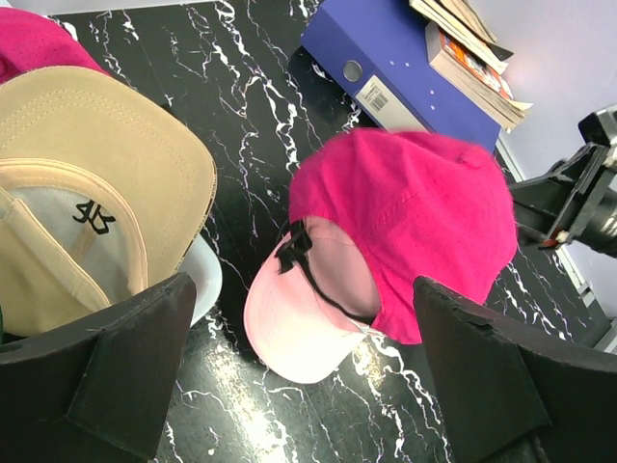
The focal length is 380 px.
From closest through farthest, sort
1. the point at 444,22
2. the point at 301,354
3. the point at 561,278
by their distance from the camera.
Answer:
the point at 301,354 < the point at 444,22 < the point at 561,278

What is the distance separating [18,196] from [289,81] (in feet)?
1.18

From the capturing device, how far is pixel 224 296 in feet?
1.35

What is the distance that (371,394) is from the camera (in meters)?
0.45

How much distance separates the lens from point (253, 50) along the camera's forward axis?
518 mm

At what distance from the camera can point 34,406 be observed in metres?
0.06

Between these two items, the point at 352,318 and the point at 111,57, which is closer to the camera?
the point at 352,318

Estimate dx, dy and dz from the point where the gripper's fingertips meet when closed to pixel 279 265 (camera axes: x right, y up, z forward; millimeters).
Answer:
(-24, -7, 173)

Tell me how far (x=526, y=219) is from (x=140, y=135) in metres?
0.36

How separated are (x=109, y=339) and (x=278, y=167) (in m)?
0.41

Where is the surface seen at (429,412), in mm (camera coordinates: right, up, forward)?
(151, -224, 471)

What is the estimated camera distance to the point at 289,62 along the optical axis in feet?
1.76

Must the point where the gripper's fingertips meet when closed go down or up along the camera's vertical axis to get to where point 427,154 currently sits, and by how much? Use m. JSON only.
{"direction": "up", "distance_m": 0.075}

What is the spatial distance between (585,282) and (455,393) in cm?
74.8

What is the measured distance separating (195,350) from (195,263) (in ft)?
0.40

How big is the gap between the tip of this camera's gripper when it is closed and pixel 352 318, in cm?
15.7

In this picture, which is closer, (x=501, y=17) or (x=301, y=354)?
(x=301, y=354)

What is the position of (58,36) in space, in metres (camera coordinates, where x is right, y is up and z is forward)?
(-0.188, 0.148, 0.277)

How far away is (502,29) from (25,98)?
29.40 inches

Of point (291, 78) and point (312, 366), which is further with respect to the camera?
point (291, 78)

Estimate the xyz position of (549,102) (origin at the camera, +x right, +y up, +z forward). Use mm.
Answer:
(428, 236, 665)

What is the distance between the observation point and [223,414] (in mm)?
379

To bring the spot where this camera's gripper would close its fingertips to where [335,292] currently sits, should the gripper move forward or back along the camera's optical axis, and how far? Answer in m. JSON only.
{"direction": "forward", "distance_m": 0.146}

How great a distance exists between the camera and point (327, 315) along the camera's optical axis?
31.6 centimetres

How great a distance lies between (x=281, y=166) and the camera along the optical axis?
0.49m

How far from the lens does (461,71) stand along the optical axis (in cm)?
58.5

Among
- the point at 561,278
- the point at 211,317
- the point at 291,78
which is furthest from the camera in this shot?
the point at 561,278
